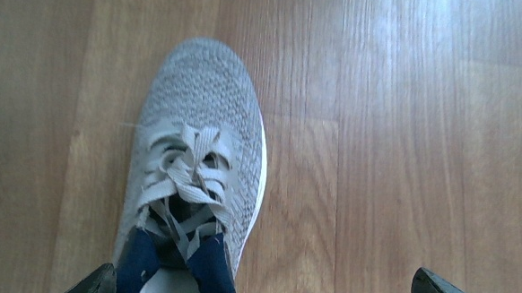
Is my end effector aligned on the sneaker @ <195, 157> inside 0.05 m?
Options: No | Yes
Yes
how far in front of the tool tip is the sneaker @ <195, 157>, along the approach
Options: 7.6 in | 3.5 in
3.5 in
